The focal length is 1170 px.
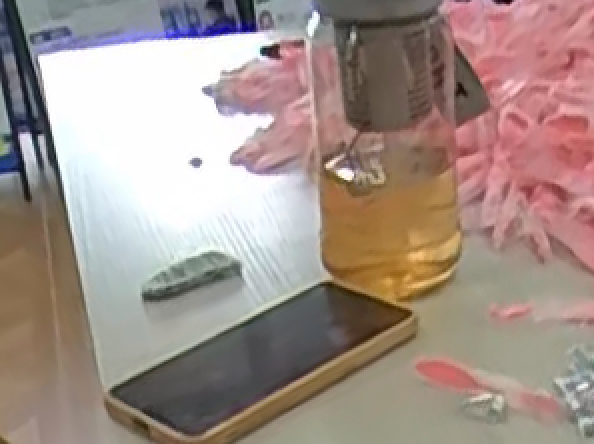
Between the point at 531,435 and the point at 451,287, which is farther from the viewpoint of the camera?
the point at 451,287

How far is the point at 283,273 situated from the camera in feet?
2.37

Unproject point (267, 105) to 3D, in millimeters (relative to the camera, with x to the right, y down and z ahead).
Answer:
(-26, -102, 1037)

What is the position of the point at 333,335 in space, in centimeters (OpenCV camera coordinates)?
(1.9, 5.9, 60.5)

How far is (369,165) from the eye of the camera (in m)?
0.64

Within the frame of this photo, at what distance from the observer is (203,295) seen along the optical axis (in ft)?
2.29

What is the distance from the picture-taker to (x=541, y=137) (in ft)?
2.50

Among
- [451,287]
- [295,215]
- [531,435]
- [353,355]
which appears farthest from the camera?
[295,215]

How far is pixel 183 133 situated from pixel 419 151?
0.49 meters

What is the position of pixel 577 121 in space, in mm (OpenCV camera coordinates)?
(178, -65, 736)

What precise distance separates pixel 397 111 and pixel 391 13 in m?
0.06

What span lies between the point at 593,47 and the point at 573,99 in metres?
0.20

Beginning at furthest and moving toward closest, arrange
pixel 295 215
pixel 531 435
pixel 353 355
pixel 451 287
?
pixel 295 215 > pixel 451 287 > pixel 353 355 > pixel 531 435

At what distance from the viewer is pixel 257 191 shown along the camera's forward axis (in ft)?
2.92

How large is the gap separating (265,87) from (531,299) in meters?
0.48

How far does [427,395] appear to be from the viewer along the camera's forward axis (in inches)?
21.78

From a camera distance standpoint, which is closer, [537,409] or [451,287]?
[537,409]

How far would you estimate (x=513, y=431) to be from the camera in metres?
0.53

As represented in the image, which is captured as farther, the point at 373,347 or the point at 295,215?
the point at 295,215

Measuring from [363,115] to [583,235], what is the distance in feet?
0.52

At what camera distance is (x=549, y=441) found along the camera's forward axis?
1.690 feet

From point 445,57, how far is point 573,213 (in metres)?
0.13

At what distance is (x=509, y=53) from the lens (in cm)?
92.6
